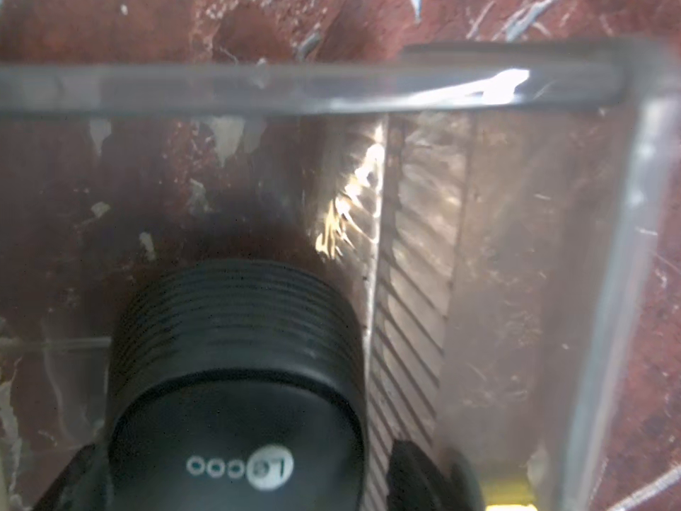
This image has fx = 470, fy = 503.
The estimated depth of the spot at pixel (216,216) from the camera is 4.8 inches.
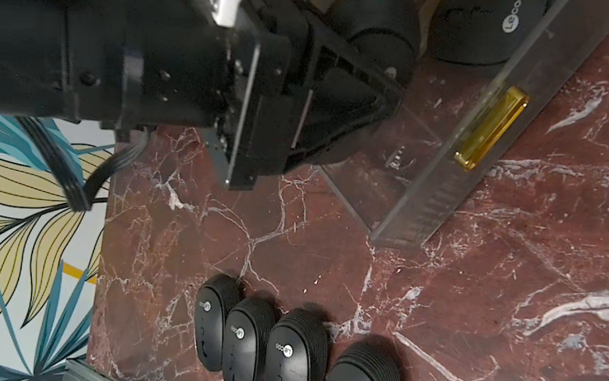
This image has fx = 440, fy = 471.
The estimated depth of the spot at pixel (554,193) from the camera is 11.0 inches.
